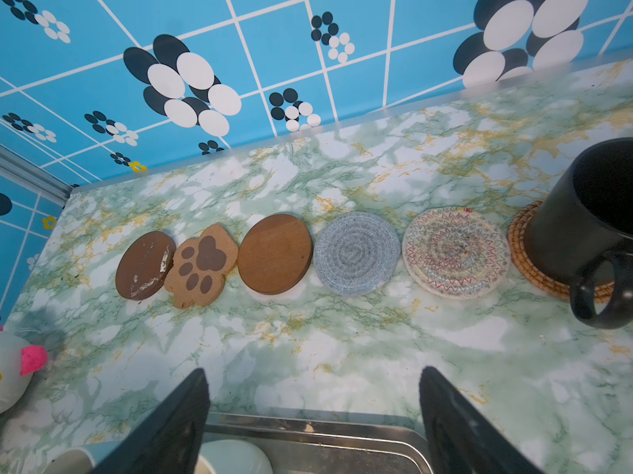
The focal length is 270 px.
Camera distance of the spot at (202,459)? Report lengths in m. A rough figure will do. 0.19m.
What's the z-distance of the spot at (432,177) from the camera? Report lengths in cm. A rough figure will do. 36cm from the camera.
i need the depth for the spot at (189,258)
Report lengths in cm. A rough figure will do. It's 41cm away.
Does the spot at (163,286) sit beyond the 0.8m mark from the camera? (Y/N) N
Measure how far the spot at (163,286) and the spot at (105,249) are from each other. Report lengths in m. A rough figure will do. About 0.19m apart.
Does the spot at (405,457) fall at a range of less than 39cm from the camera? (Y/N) Y
